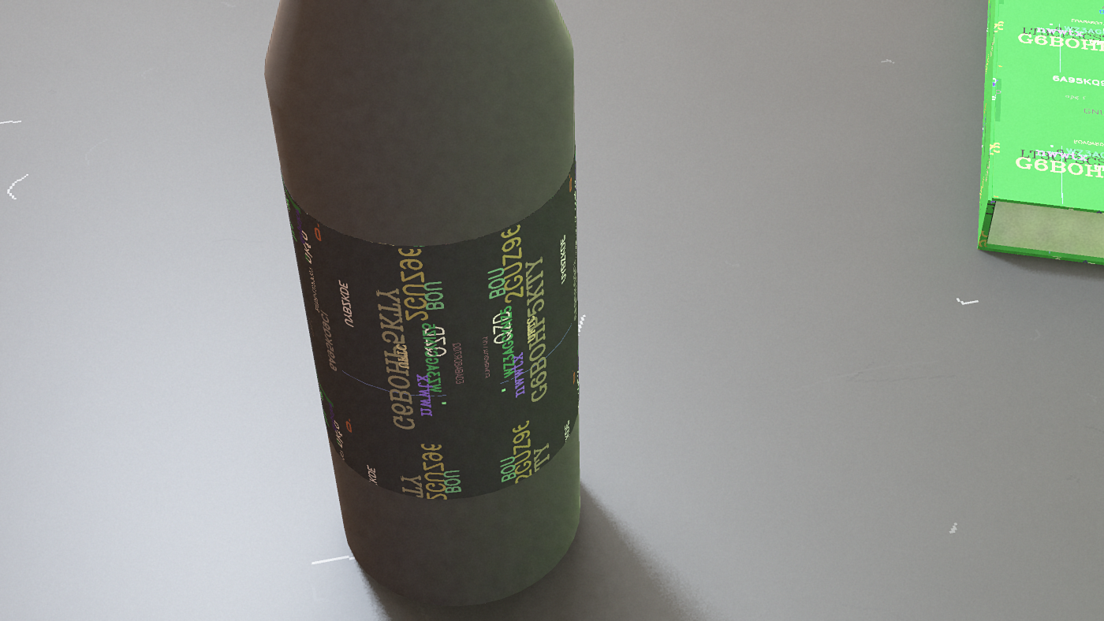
Is the spot at (675, 516) less than 30 cm out from the lens? True or false?
False
the spot at (75, 570) or the spot at (509, 276) nearer to camera
The spot at (509, 276)
Estimate depth: the spot at (292, 276). No need to be exact.
Approx. 47 cm
camera to the spot at (1101, 549) distance pls
No need to be exact.
Approx. 39 cm
How far are the spot at (75, 570) and the spot at (675, 516) from each other? No need to be exact.
Approx. 15 cm
Please tell me the depth of the spot at (290, 197) as seen from the camera. No need to be exact.
Approx. 32 cm
